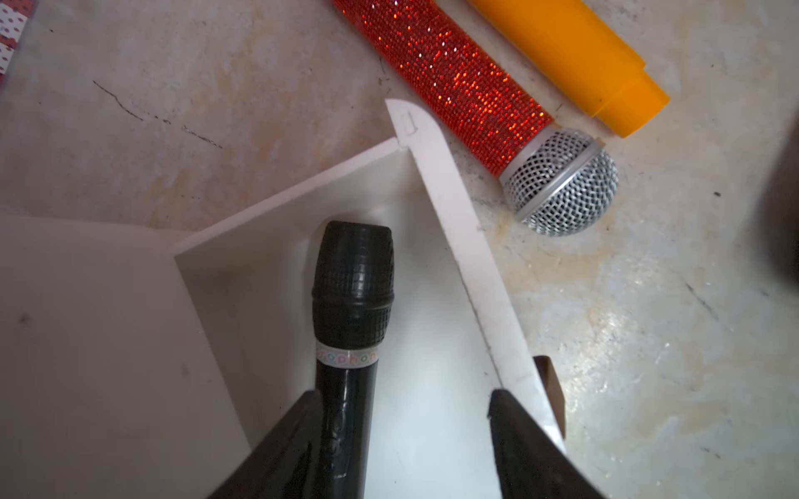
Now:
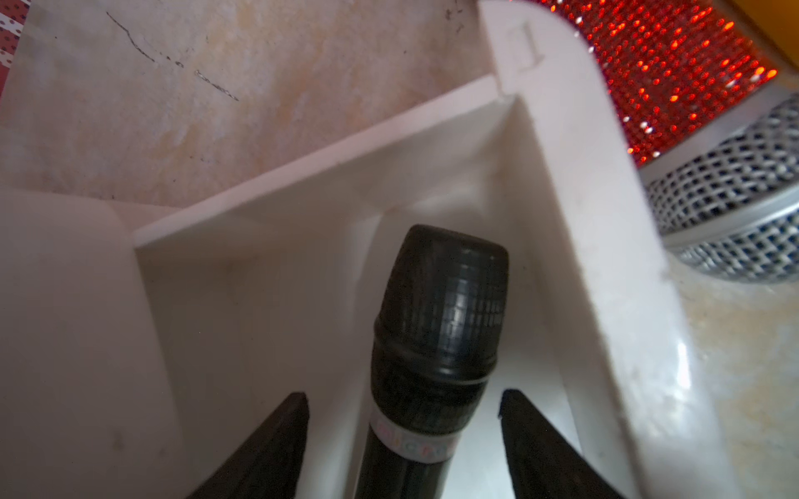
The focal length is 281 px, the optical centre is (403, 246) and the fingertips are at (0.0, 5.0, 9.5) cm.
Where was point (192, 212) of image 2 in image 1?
[207, 232]
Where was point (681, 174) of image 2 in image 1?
[514, 177]
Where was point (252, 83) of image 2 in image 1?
[234, 134]
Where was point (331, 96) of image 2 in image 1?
[300, 141]
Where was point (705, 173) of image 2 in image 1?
[523, 176]
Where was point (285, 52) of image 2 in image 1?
[259, 109]
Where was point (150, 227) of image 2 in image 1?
[182, 242]
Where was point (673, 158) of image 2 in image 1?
[512, 170]
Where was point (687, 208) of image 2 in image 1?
[519, 196]
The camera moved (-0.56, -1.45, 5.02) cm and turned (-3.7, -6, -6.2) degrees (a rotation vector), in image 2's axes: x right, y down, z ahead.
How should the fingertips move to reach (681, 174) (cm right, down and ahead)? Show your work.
Same point in image 1: (514, 177)
Lens distortion: small
With the camera's turn undone = (514, 177) rotated by (3.7, 6, 6.2) degrees = (560, 168)
Shift in x = 560 - 681 = -121 px
Pixels from centre = 560 - 403 = 157 px
Depth = (focal length * move right - pixels from centre * move ahead) / shift = (281 * (-0.56) - 157 * 5.02) / (-121) = (-157.36 - 788.14) / (-121) = -945.5 / (-121) = 7.8 cm
Right of the camera = (x - centre x) * depth / focal length = (681 - 403) * 7.8 / 281 = 7.7 cm
Down from the camera = (y - centre y) * depth / focal length = (174 - 246) * 7.8 / 281 = -2.0 cm
From the fingertips = (right, down, depth) - fingertips = (7.7, -2.0, 7.8) - (0.0, 5.0, 9.5) = (7.7, -7.0, -1.7) cm
Would the fingertips close on that exact spot? no
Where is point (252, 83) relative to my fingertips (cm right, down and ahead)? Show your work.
Same point in image 1: (234, 134)
Lens distortion: small
With the camera's turn undone = (234, 134) rotated by (3.7, 6, 6.2) degrees = (281, 103)
Shift in x = 281 - 252 = 29 px
Pixels from centre = 281 - 403 = -122 px
Depth = (focal length * move right - pixels from centre * move ahead) / shift = (281 * (-0.56) - (-122) * 5.02) / 29 = (-157.36 - (-612.44)) / 29 = 455.08 / 29 = 15.7 cm
Right of the camera: about -8.5 cm
Down from the camera: about -8.6 cm
From the fingertips = (right, down, depth) - fingertips = (-8.5, -8.6, 15.7) - (0.0, 5.0, 9.5) = (-8.5, -13.6, 6.2) cm
Would the fingertips close on that exact spot? no
